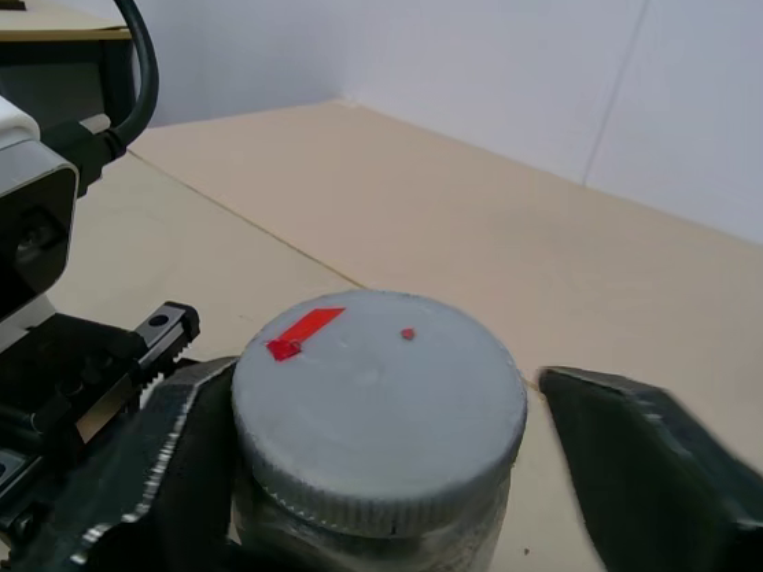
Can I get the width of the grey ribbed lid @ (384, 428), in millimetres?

Around 44 mm across.

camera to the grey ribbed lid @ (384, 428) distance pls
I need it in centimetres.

It's roughly 7.7 cm from the lens.

